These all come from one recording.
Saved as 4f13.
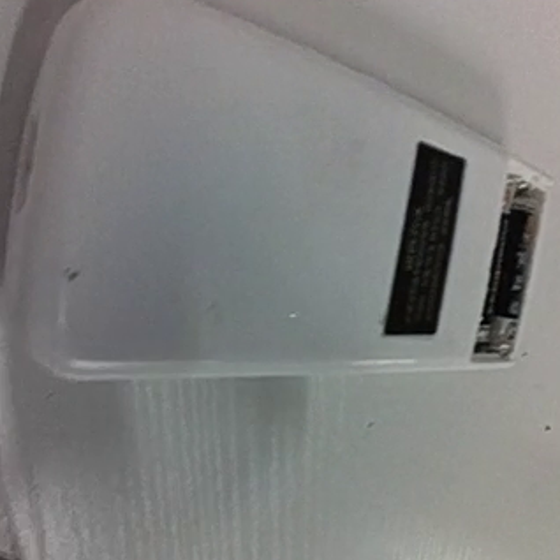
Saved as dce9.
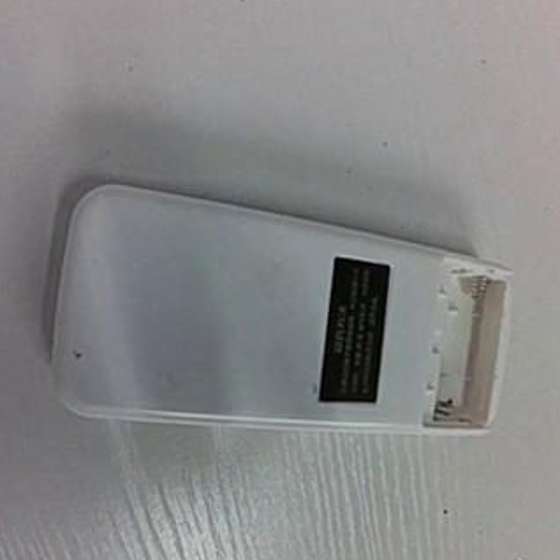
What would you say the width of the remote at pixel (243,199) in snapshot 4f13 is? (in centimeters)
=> Somewhere near 5.2 cm.
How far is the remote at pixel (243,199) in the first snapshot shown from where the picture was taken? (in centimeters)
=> I'd estimate 8.6 cm.
